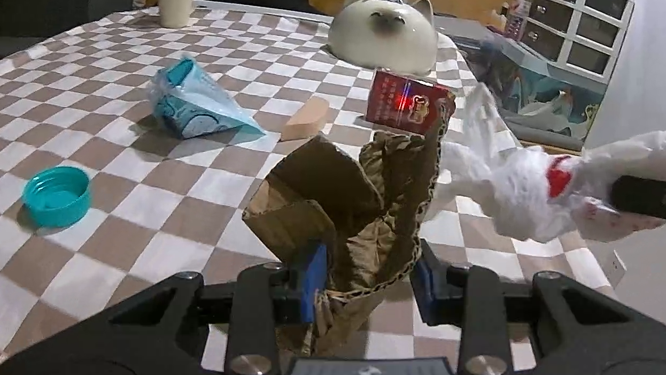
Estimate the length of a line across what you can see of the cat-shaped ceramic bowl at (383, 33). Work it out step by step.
Real span ~ 17.2 cm
Edges: (331, 20), (437, 42)
Apparent span = sqrt((437 - 331)**2 + (42 - 20)**2) = 108 px
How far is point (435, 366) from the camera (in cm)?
6.0
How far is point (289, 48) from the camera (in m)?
0.61
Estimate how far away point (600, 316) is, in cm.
7.3
